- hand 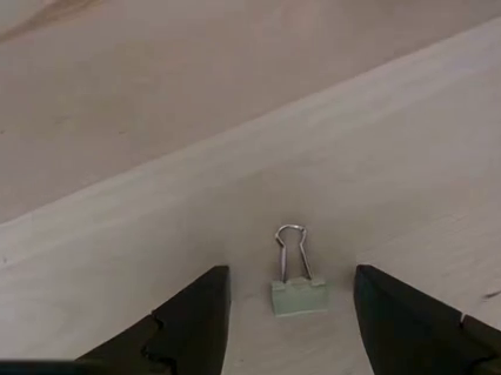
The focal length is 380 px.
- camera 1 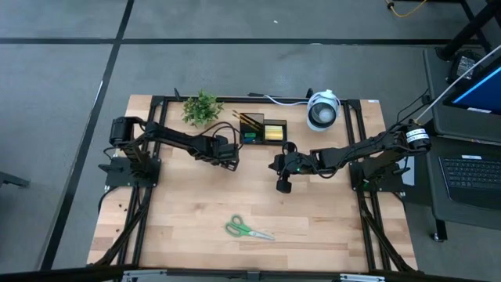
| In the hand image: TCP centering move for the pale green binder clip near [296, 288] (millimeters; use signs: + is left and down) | [-5, 4] |
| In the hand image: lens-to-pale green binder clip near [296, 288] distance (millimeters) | 113 |
